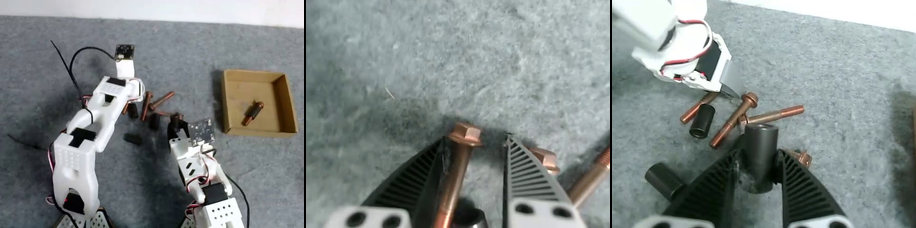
Q1. Which of the surface at (x=728, y=29) and the black sleeve at (x=760, y=152) is at the front, depth-wise?
A: the surface at (x=728, y=29) B: the black sleeve at (x=760, y=152)
A1. B

Q2. What's the depth of the surface at (x=746, y=212) in this frame?
A: 0.18 m B: 0.09 m C: 0.05 m
A2. A

Q3. Say the depth of the surface at (x=786, y=105).
A: 1.12 m B: 0.69 m C: 0.42 m D: 0.26 m
A3. D

Q4. How far does the camera sit from the surface at (x=721, y=218)?
A: 0.08 m B: 0.15 m
A4. A

Q5. Is the surface at (x=865, y=176) in excess of 0.13 m from the lens?
A: No B: Yes
A5. B

Q6. Work out how far the surface at (x=694, y=97) is from the camera's viewpoint.
A: 0.54 m B: 0.37 m C: 0.26 m
A6. C

Q7. At what distance from the camera does the surface at (x=869, y=44) appear?
A: 0.35 m B: 0.18 m
A7. A

